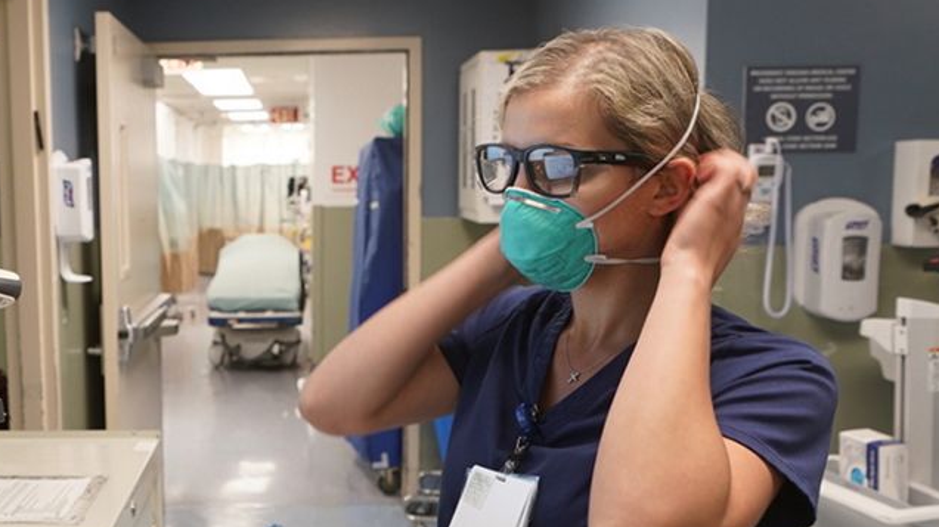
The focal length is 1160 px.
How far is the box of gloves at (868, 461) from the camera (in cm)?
248.6
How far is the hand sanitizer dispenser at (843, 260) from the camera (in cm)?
301.8
